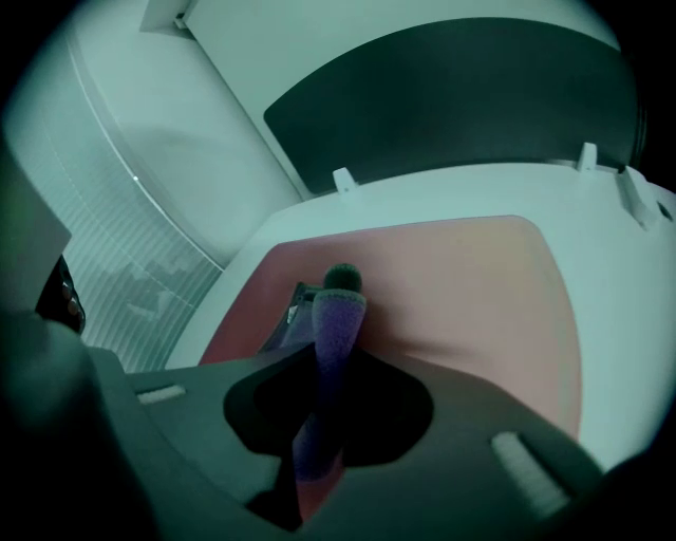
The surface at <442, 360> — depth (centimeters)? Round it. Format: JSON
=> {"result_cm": 10}
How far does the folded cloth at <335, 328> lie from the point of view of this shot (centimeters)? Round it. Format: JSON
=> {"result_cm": 9}
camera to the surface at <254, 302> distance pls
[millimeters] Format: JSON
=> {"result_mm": 243}
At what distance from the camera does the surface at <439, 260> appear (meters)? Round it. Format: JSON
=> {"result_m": 0.15}
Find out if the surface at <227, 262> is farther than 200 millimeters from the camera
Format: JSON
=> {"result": true}
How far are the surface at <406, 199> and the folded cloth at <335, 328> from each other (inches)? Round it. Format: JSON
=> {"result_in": 10}
